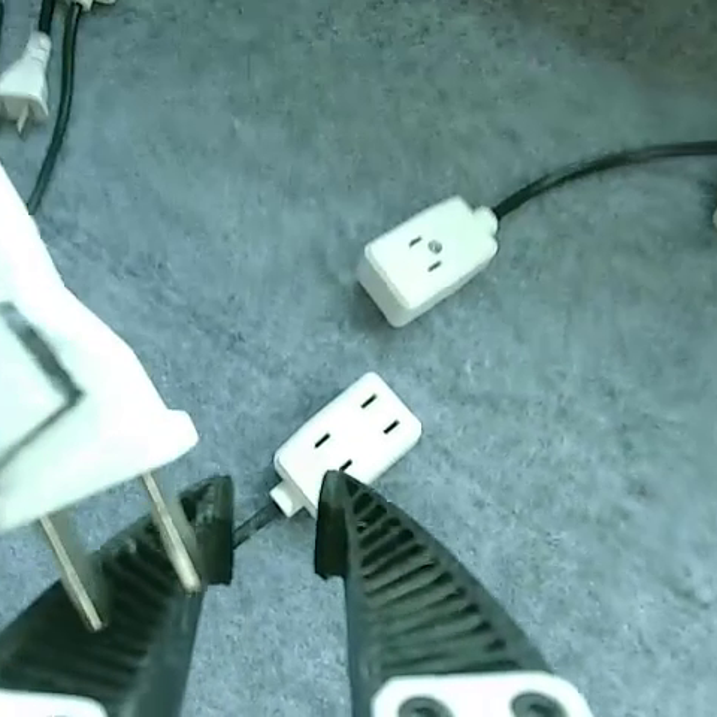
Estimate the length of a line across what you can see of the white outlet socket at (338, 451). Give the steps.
Actual span ≈ 5.7 cm
Endpoints: (276, 504), (400, 400)
Span in the image = √((400 − 276)² + (504 − 400)²) = 162 px
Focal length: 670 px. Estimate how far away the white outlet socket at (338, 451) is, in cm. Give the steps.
Depth = focal length × actual span / span in the image = 670 × 5.7 / 162 = 23.6 cm
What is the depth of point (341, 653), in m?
0.235
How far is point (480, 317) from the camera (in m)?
0.259
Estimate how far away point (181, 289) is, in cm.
25.6
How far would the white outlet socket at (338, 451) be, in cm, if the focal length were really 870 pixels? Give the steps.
Depth = focal length × actual span / span in the image = 870 × 5.7 / 162 = 30.6 cm
